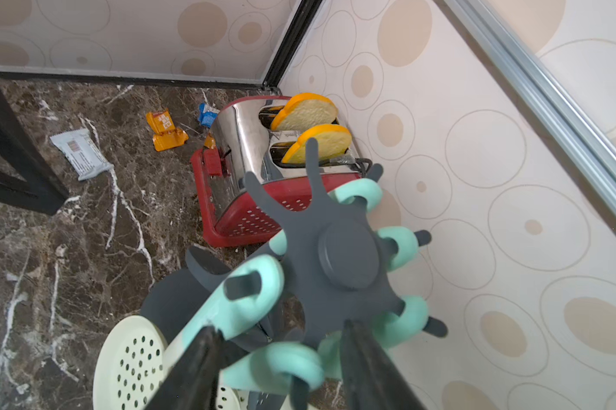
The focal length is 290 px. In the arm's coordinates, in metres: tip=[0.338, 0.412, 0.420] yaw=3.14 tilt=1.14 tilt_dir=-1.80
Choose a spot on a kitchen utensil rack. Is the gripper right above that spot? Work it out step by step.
Kitchen utensil rack: pixel (345, 256)
Going straight down, the gripper lands at: (151, 380)
Offset right in the picture ≈ 0.024 m
Offset up in the picture ≈ 0.028 m
Picture right, in the arm's axes = (cos(yaw), sin(yaw)) = (cos(3.14), sin(3.14)) = (-1.000, 0.002)
Picture up, in the arm's axes = (-sin(yaw), cos(yaw)) = (-0.002, -1.000)
Move = offset right × picture right + offset up × picture up = 0.024 × (-1.000, 0.002) + 0.028 × (-0.002, -1.000) = (-0.024, -0.028) m
Target = tip + move = (0.338, 0.412) + (-0.024, -0.028) = (0.314, 0.384) m
Distance to move = √((-0.024)² + (-0.028)²) = 0.037 m
Lined up (within 0.02 m)? 0.037 ≥ 0.02, so no
